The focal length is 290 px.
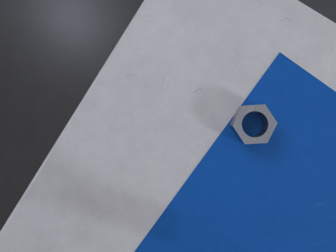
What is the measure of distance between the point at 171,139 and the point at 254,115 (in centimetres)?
4.6

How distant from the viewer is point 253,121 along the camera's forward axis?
0.155 meters

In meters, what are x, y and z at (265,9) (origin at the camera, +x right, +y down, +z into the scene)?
(0.052, -0.062, 0.155)

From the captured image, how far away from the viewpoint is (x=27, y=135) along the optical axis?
0.956 metres

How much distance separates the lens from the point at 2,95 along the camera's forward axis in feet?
3.143

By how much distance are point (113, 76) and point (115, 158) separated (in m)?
0.044

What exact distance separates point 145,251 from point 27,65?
95.1cm

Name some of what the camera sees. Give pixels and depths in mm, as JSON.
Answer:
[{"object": "nut", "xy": [265, 122], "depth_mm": 149}]

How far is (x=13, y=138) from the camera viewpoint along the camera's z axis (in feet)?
3.141

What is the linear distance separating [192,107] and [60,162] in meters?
0.078

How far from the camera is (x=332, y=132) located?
15.4 centimetres

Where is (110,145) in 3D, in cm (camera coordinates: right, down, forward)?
(-3.1, 1.1, 15.8)

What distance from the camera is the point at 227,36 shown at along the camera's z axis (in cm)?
15.6

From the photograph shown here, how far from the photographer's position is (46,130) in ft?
3.129

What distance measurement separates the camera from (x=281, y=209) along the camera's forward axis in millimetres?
155
